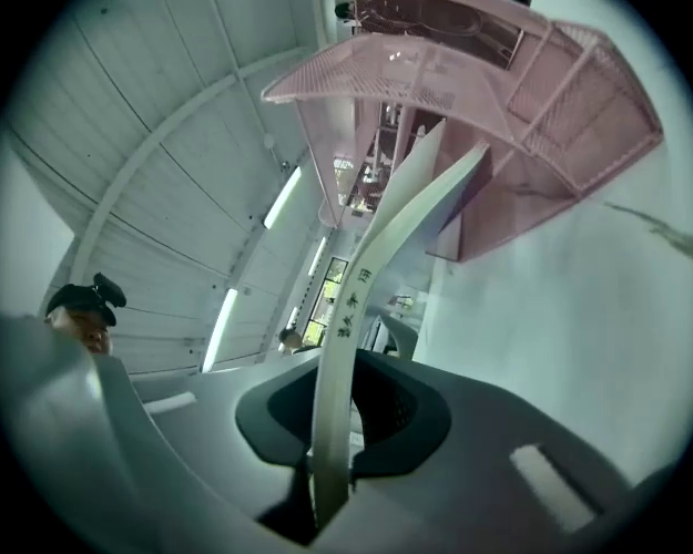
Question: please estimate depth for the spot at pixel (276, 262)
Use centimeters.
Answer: 353.5cm or so.

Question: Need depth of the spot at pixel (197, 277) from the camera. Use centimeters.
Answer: That's 176.3cm.

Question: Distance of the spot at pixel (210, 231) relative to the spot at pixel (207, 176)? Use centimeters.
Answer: approx 66.2cm

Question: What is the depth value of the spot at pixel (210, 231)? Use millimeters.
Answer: About 1740mm.

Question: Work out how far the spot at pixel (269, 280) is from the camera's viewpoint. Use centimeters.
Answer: Looks like 351.1cm.

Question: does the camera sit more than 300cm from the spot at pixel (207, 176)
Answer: nope

